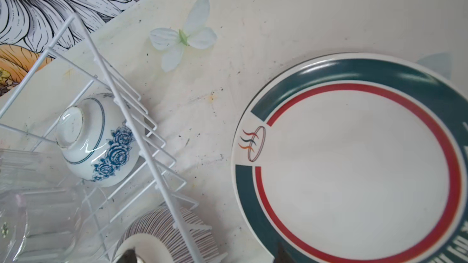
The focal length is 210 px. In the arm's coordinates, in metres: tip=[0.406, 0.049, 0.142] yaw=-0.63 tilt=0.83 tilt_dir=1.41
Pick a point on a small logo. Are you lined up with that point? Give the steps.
Small logo: at (255, 140)
Where the gripper would land if it went straight down: (255, 229)
Gap right in the picture ≈ 0.003 m
Gap up in the picture ≈ 0.078 m
Picture right, in the arm's axes = (cos(yaw), sin(yaw)) = (cos(-0.63), sin(-0.63)) = (0.808, -0.589)
Picture up, in the arm's axes = (-sin(yaw), cos(yaw)) = (0.589, 0.808)
Move = gap right · picture right + gap up · picture up = 0.003 · (0.808, -0.589) + 0.078 · (0.589, 0.808) = (0.048, 0.061) m
New position = tip + move = (0.406, 0.049) + (0.048, 0.061) = (0.454, 0.110) m
Distance to move = √(0.048² + 0.061²) = 0.078 m
Lined up (within 0.02 m)? 0.078 ≥ 0.02, so no
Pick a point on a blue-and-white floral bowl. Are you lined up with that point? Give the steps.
Blue-and-white floral bowl: at (95, 139)
Where the gripper would land if it went straight down: (255, 229)
Gap right in the picture ≈ -0.155 m
Gap up in the picture ≈ 0.082 m
Picture right, in the arm's axes = (cos(yaw), sin(yaw)) = (cos(-0.63), sin(-0.63)) = (0.808, -0.589)
Picture up, in the arm's axes = (-sin(yaw), cos(yaw)) = (0.589, 0.808)
Move = gap right · picture right + gap up · picture up = -0.155 · (0.808, -0.589) + 0.082 · (0.589, 0.808) = (-0.077, 0.158) m
New position = tip + move = (0.406, 0.049) + (-0.077, 0.158) = (0.329, 0.207) m
Distance to move = √((-0.077)² + 0.158²) = 0.176 m
Lined up (within 0.02 m)? 0.176 ≥ 0.02, so no
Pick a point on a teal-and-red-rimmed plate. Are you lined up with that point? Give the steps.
Teal-and-red-rimmed plate: at (370, 176)
Where the gripper would land if it went straight down: (255, 229)
Gap right in the picture ≈ 0.094 m
Gap up in the picture ≈ 0.041 m
Picture right, in the arm's axes = (cos(yaw), sin(yaw)) = (cos(-0.63), sin(-0.63)) = (0.808, -0.589)
Picture up, in the arm's axes = (-sin(yaw), cos(yaw)) = (0.589, 0.808)
Move = gap right · picture right + gap up · picture up = 0.094 · (0.808, -0.589) + 0.041 · (0.589, 0.808) = (0.100, -0.022) m
New position = tip + move = (0.406, 0.049) + (0.100, -0.022) = (0.506, 0.027) m
Distance to move = √(0.100² + (-0.022)²) = 0.102 m
Lined up (within 0.02 m)? 0.102 ≥ 0.02, so no
